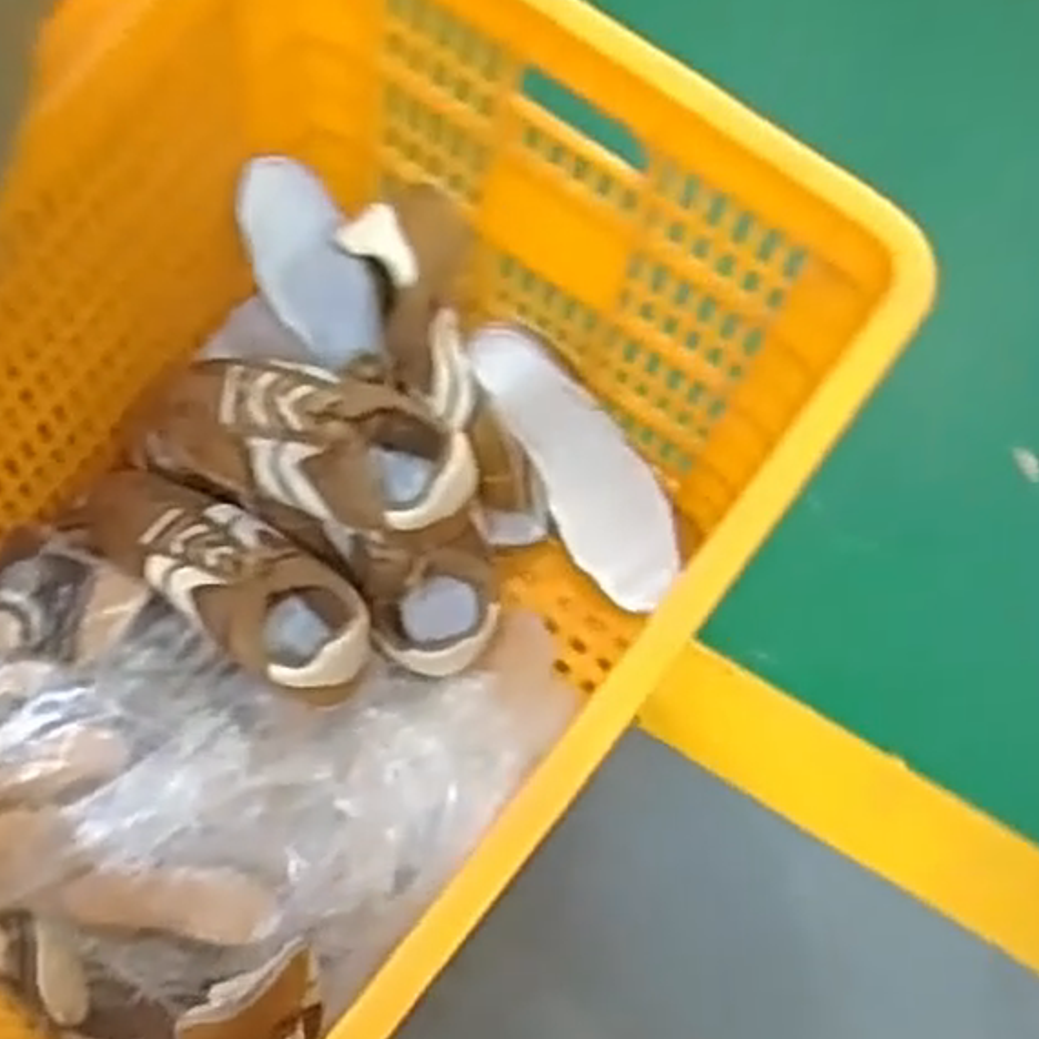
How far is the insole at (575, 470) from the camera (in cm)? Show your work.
Edge pixels: (484, 325), (655, 611)
Actual size across the line of sight ≈ 22.9 cm
Apparent size = √((655 - 484)² + (611 - 325)²) = 333 px
Focal length ≈ 1340 px
Distance from the camera = focal length × actual size / apparent size = 1340 × 22.9 / 333 = 92.2 cm
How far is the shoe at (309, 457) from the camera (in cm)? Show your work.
Edge pixels: (145, 414), (476, 495)
Actual size across the line of sight ≈ 22.4 cm
Apparent size = √((476 - 145)² + (495 - 414)²) = 341 px
Distance from the camera = focal length × actual size / apparent size = 1340 × 22.4 / 341 = 88.0 cm
